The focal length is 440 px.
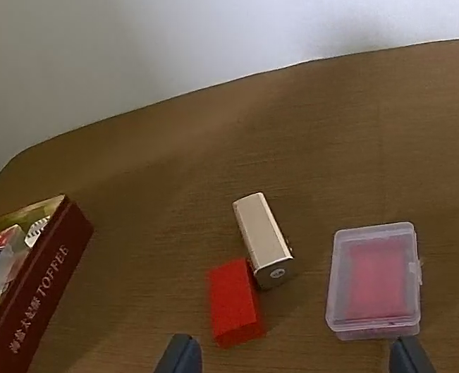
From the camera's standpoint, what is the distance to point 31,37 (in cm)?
67.3

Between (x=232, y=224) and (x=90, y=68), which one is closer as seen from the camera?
(x=232, y=224)

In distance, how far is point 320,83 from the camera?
1.646 ft

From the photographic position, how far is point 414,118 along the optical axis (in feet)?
1.208

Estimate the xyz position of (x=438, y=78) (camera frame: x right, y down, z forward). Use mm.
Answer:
(215, -118, 407)

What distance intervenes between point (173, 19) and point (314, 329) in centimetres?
48.8

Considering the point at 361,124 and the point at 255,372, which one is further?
the point at 361,124

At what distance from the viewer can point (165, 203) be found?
429 millimetres

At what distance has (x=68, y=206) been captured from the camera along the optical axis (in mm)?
424

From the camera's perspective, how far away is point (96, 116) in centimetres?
74.7

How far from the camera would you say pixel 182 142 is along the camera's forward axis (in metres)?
0.523

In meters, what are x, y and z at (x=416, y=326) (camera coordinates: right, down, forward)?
(0.099, 0.074, 0.206)

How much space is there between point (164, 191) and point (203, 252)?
12.3 cm

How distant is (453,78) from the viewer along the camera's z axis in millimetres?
398

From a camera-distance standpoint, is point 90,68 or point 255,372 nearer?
point 255,372

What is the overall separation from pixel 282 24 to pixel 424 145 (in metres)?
0.292

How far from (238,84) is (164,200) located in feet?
0.787
